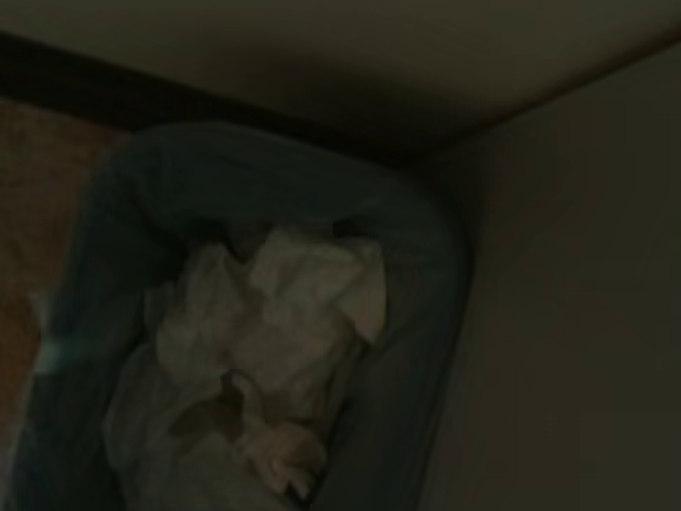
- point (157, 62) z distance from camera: 74.9 centimeters.
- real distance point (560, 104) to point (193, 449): 43.1 centimeters.
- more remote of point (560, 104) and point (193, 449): Point (193, 449).
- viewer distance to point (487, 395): 50.3 centimeters.
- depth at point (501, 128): 57.9 centimeters.
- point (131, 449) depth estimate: 72.8 centimeters.
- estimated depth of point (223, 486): 73.9 centimeters.
